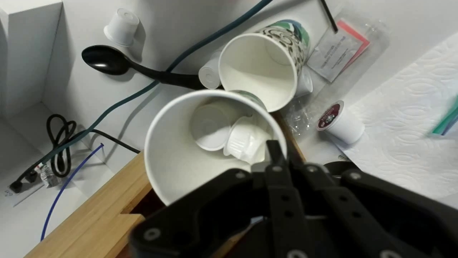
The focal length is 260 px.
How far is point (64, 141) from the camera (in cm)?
72.3
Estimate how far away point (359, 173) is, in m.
0.12
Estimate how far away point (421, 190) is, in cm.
37.5
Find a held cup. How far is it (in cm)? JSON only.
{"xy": [189, 165], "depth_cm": 22.0}
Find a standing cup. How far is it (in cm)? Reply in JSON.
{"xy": [263, 72], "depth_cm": 29.5}
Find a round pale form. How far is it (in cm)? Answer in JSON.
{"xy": [209, 125], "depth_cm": 22.4}
